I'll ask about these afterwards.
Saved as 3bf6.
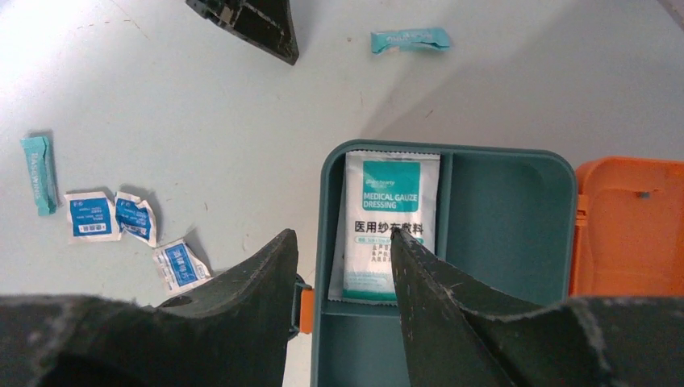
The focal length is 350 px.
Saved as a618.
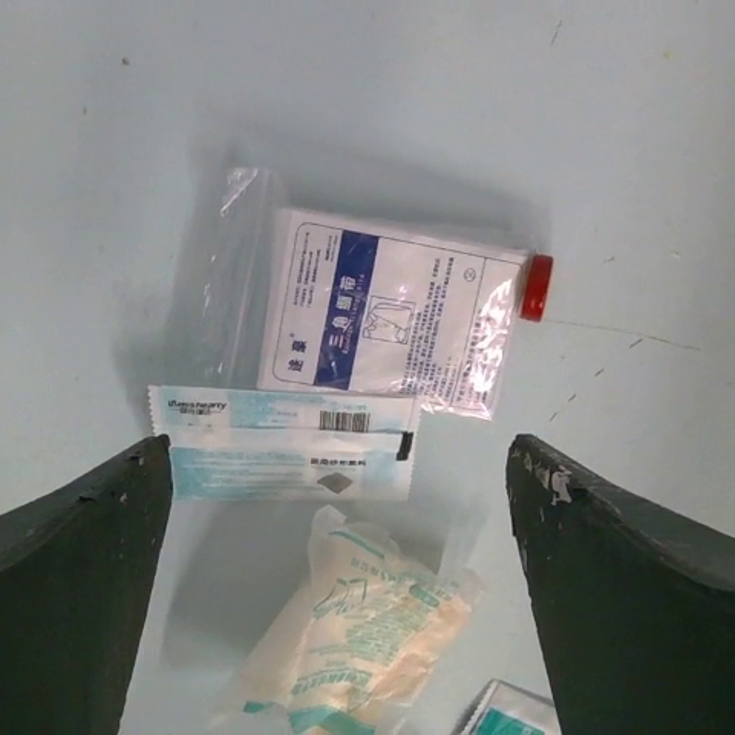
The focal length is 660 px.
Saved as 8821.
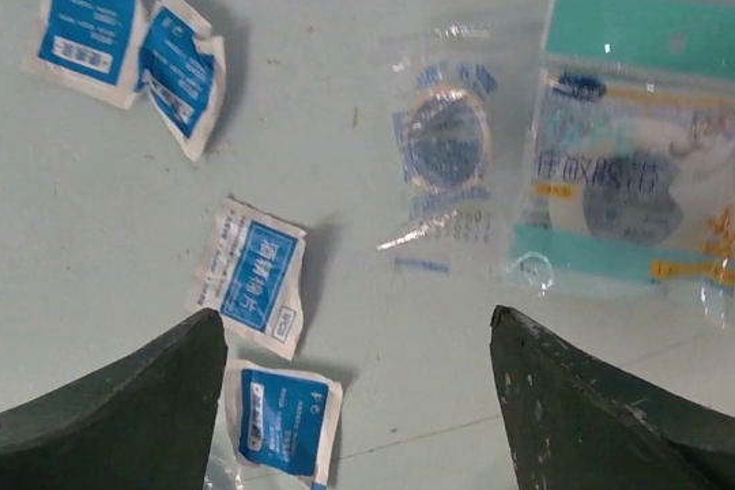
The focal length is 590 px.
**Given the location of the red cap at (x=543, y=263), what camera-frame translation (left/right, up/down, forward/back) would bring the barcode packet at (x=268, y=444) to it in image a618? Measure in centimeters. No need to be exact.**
right: 11 / up: 7 / back: 1

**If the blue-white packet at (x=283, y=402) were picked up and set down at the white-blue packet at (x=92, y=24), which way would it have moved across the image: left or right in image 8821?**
left

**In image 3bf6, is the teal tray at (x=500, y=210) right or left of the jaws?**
right

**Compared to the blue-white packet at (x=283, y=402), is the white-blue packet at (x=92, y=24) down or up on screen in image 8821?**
up

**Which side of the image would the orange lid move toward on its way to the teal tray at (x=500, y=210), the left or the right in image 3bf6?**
left

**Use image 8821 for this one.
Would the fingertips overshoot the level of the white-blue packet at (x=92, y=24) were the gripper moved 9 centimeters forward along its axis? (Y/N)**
N

